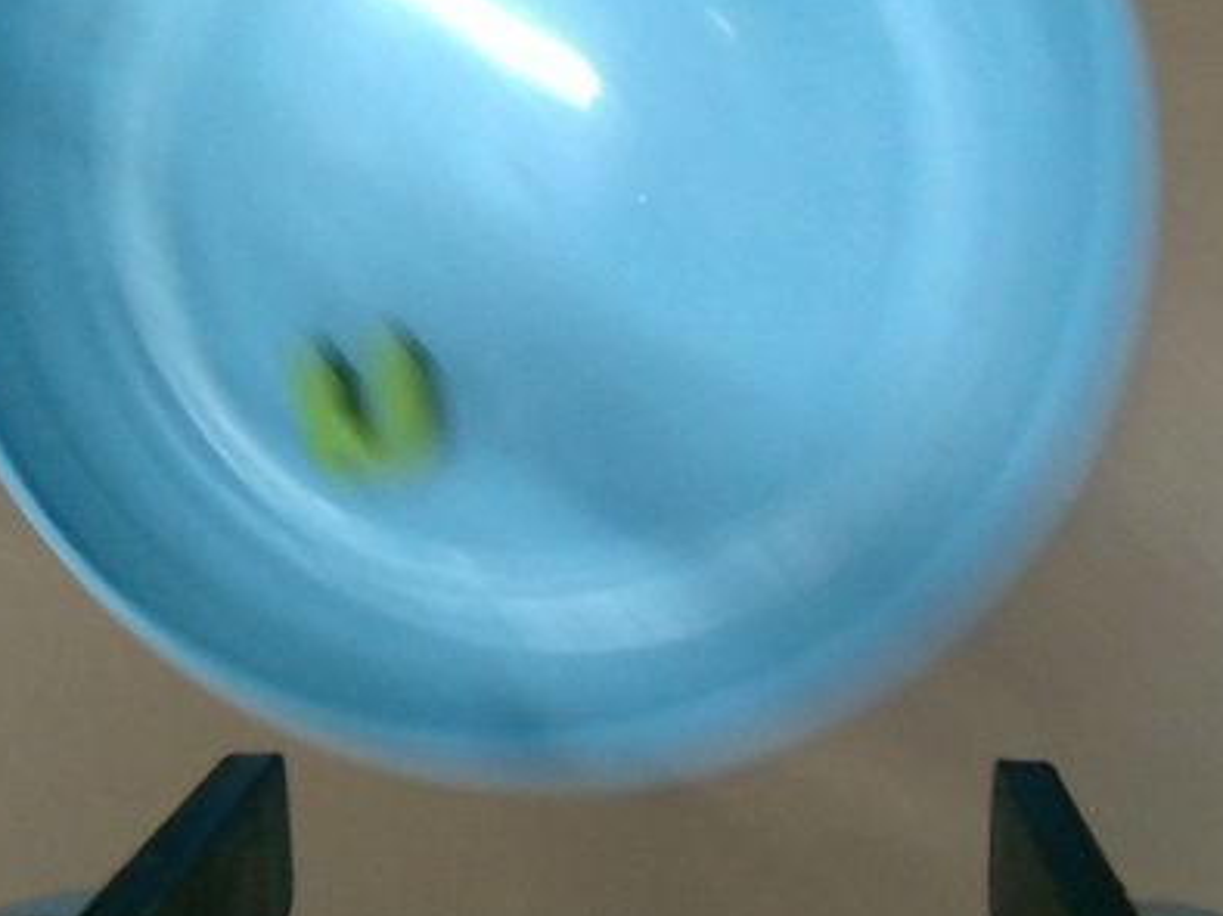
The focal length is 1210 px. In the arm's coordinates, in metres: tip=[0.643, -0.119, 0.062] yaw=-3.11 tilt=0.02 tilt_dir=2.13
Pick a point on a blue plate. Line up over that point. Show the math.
Blue plate: pixel (737, 23)
Spot straight below the gripper: (654, 695)
Gap right in the image: about 0.017 m
Gap up in the image: about 0.118 m
Image right, in the arm's axes = (cos(yaw), sin(yaw)) = (cos(-3.11), sin(-3.11)) = (-1.000, -0.032)
Image up, in the arm's axes = (-sin(yaw), cos(yaw)) = (0.032, -1.000)
Move = gap right * image right + gap up * image up = 0.017 * (-1.000, -0.032) + 0.118 * (0.032, -1.000) = (-0.013, -0.119) m
Target = tip + move = (0.643, -0.119) + (-0.013, -0.119) = (0.630, -0.238) m
Length of the move = sqrt((-0.013)^2 + (-0.119)^2) = 0.120 m
Lined up already (within 0.02 m)? 0.120 >= 0.02, so no
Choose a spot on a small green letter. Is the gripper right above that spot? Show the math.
Small green letter: pixel (367, 402)
Spot straight below the gripper: (654, 695)
Gap right in the image: about -0.051 m
Gap up in the image: about 0.053 m
Image right, in the arm's axes = (cos(yaw), sin(yaw)) = (cos(-3.11), sin(-3.11)) = (-1.000, -0.032)
Image up, in the arm's axes = (-sin(yaw), cos(yaw)) = (0.032, -1.000)
Move = gap right * image right + gap up * image up = -0.051 * (-1.000, -0.032) + 0.053 * (0.032, -1.000) = (0.053, -0.051) m
Target = tip + move = (0.643, -0.119) + (0.053, -0.051) = (0.696, -0.170) m
Length of the move = sqrt(0.053^2 + (-0.051)^2) = 0.074 m
Lined up (within 0.02 m)? 0.074 >= 0.02, so no
